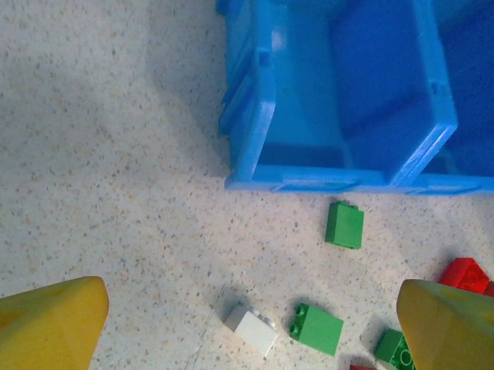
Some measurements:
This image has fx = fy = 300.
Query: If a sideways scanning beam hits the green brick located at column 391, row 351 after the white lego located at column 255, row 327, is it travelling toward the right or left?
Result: right
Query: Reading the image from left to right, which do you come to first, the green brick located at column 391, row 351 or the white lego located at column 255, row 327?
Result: the white lego
